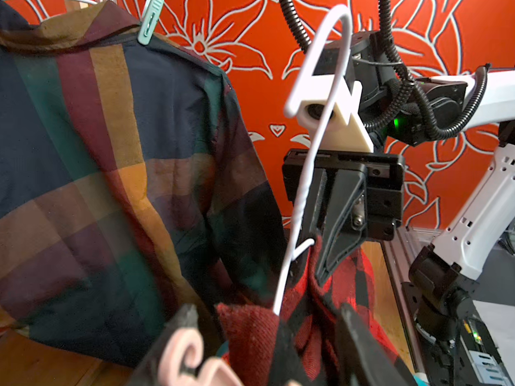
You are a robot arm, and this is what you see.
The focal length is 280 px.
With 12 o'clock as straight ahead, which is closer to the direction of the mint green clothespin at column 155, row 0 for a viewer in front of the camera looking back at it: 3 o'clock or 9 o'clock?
3 o'clock
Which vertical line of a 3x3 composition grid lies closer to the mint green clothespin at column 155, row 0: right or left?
left
